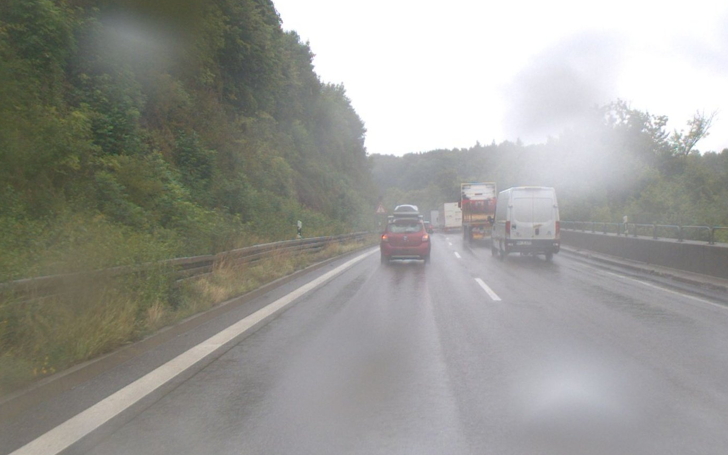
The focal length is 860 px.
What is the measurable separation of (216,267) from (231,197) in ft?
57.9

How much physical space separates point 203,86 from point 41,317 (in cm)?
3550

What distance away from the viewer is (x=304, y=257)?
2822 centimetres

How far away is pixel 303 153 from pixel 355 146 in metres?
5.69

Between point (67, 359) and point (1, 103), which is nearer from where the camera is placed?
point (67, 359)

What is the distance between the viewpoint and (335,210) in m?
79.3

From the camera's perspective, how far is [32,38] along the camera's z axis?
22057mm

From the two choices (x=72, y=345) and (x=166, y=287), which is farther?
(x=166, y=287)

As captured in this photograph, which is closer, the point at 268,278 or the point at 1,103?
the point at 1,103

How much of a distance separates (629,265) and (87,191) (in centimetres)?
1560

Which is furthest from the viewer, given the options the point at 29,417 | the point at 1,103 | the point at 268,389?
the point at 1,103

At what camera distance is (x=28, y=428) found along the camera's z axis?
6.42m

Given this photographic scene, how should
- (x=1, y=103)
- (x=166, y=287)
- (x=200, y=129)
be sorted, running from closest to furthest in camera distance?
(x=166, y=287) < (x=1, y=103) < (x=200, y=129)

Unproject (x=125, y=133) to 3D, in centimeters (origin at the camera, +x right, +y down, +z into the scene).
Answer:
(-673, -253, 2462)

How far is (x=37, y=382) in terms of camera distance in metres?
7.53

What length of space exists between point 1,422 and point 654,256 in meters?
21.7

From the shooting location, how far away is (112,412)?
6.97 meters

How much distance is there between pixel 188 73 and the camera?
40.0m

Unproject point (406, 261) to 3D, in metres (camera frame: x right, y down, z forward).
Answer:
(1.41, 1.05, 28.26)

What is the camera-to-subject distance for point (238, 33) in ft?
158

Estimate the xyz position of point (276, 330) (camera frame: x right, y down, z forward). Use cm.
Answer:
(-120, 134, 1189)

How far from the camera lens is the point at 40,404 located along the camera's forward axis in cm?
711

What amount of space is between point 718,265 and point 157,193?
14.6m
